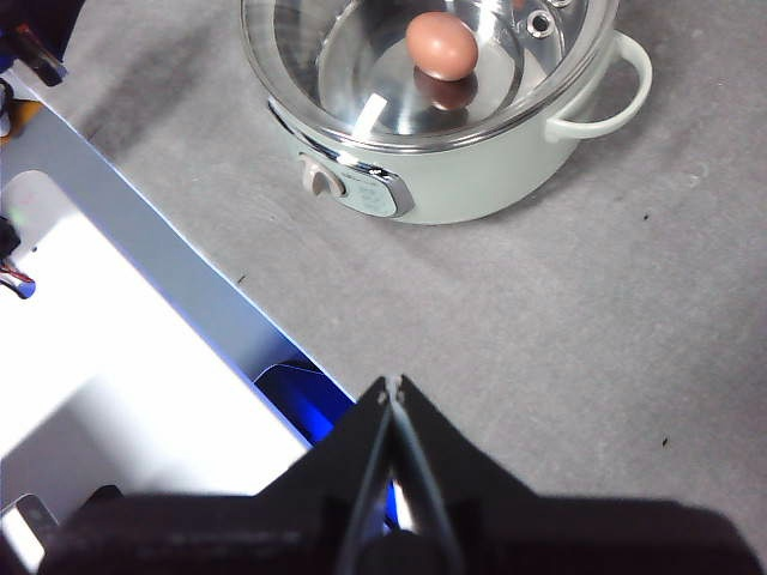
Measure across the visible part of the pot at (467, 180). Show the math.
True size: about 22.6 cm
Edge pixels: (272, 112), (636, 112)
Size in the image = 636 - 272 = 364 px
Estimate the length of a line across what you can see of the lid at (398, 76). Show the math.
True size: about 20.0 cm
Edge pixels: (258, 76), (578, 76)
Size in the image = 578 - 258 = 320 px
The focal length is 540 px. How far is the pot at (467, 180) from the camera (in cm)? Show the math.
Depth = focal length * true size / size in the image = 540 * 22.6 / 364 = 33.5 cm
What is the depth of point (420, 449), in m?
0.092
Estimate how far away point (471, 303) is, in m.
0.425
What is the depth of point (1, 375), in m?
0.473
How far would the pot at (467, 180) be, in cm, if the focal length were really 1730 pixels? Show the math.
Depth = focal length * true size / size in the image = 1730 * 22.6 / 364 = 107.4 cm
